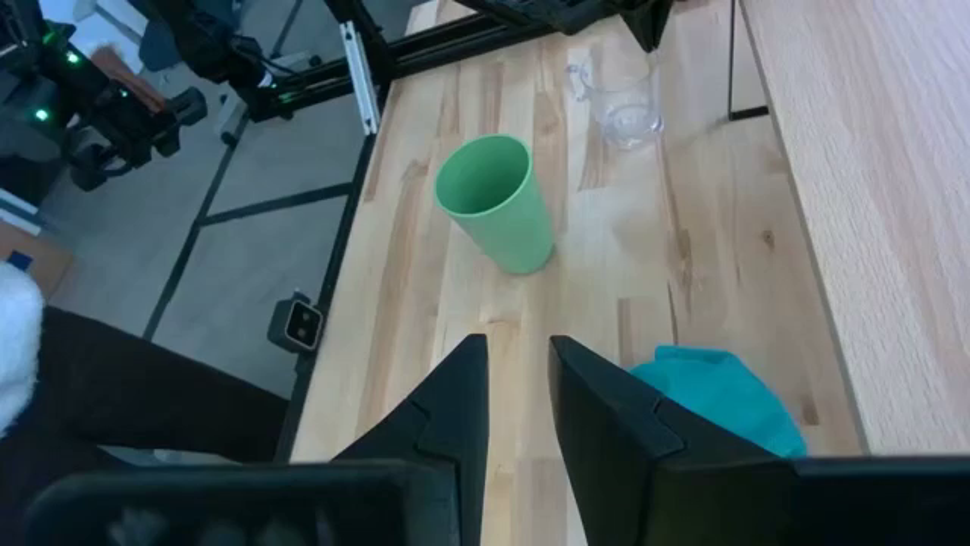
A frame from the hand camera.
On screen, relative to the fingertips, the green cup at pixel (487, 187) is higher.
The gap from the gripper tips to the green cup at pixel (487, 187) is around 36 cm.
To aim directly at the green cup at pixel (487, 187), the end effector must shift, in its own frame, down.
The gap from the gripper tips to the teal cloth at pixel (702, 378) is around 26 cm.
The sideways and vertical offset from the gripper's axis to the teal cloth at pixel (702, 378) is 14 cm right and 13 cm down.
